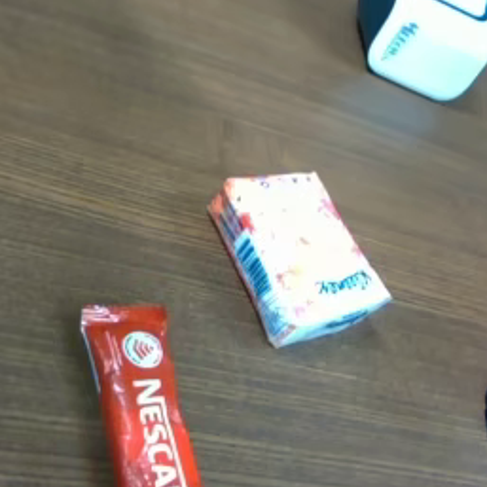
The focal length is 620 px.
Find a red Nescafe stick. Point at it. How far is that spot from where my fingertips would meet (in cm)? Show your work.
Where the fingertips would meet: pixel (169, 393), depth ≈ 9.5 cm
Red Nescafe stick: pixel (146, 451), depth ≈ 19.4 cm
Forward = object depth − fingertip depth = 19.4 − 9.5 = 9.9 cm
Right of the fingertips ≈ -0.8 cm
Down from the fingertips ≈ 5.4 cm
Straight-line distance = √(forward² + right² + down²) = √(9.9² + (-0.8)² + 5.4²) = 11.3 cm
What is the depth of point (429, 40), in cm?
44.8
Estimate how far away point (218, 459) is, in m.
0.216
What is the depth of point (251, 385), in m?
0.242
